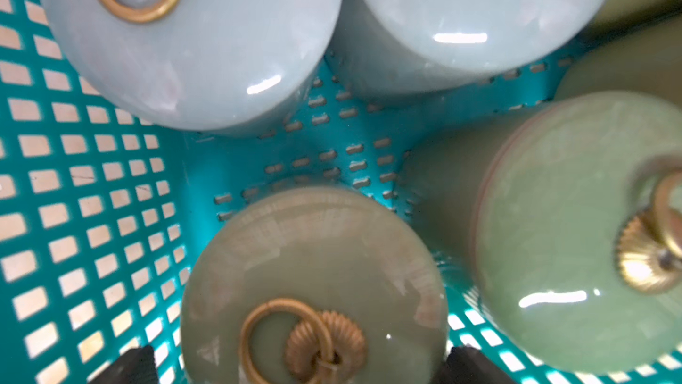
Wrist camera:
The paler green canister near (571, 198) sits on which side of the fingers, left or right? Right, no doubt.
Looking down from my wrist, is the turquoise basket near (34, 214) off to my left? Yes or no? yes
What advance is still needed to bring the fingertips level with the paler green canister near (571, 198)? That'd be 12 mm.
